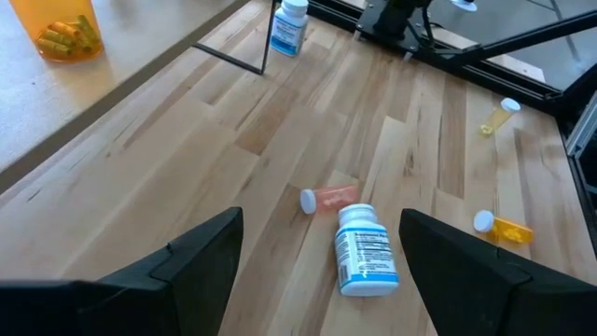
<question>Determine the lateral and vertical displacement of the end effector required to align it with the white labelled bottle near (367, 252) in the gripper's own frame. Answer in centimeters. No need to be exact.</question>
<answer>5 to the right, 11 down</answer>
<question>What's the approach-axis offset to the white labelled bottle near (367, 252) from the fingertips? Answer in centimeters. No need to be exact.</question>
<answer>14</answer>
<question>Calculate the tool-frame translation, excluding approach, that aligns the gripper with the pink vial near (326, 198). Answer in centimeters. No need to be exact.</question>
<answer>2 to the right, 9 down</answer>
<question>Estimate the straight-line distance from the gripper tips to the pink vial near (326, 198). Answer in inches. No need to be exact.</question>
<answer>9</answer>
